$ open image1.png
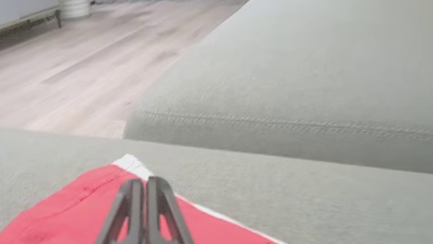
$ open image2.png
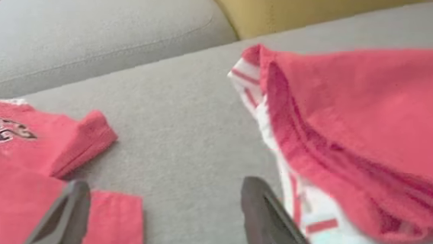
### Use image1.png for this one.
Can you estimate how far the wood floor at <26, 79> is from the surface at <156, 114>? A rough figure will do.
154 centimetres

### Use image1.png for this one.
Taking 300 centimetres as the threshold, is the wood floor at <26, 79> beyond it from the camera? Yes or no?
no

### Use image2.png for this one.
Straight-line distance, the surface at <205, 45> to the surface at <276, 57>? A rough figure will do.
40 centimetres

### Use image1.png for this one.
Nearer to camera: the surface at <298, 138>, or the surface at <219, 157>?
the surface at <219, 157>

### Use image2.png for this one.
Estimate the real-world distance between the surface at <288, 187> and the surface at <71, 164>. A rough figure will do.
13 centimetres

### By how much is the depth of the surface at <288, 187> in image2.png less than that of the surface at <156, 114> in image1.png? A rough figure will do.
37 centimetres

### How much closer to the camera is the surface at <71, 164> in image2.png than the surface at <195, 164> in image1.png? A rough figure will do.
13 centimetres

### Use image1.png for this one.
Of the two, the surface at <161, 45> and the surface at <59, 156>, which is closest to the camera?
the surface at <59, 156>

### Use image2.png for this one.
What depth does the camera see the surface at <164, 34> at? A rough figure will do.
58 centimetres

